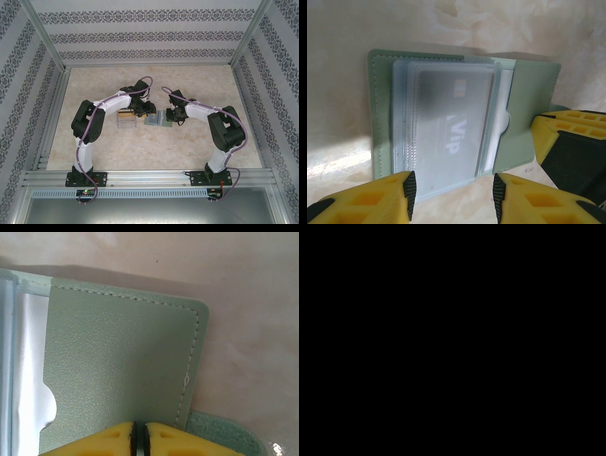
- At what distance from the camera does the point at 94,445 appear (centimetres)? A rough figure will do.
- 7cm
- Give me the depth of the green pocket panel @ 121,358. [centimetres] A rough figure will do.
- 9cm
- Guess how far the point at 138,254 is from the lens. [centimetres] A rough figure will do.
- 9cm
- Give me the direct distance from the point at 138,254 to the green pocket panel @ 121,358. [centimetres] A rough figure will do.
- 4cm
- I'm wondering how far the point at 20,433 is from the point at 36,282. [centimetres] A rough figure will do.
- 6cm
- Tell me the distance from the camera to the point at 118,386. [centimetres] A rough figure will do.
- 9cm
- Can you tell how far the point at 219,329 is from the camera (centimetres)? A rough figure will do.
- 8cm
